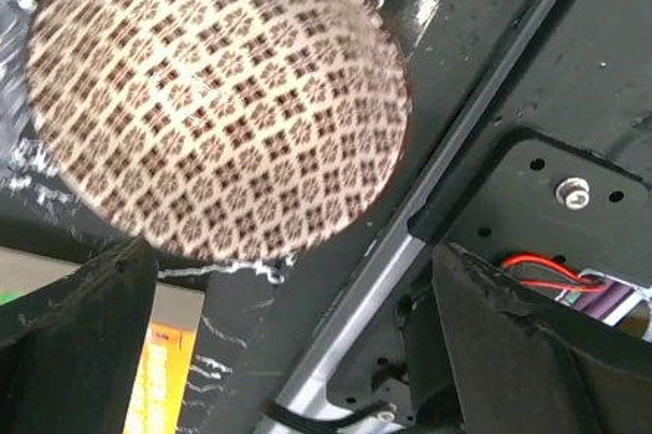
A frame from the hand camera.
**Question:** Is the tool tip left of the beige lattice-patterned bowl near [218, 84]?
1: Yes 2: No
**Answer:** 2

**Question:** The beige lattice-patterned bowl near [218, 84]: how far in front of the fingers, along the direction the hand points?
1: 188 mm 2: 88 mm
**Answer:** 2

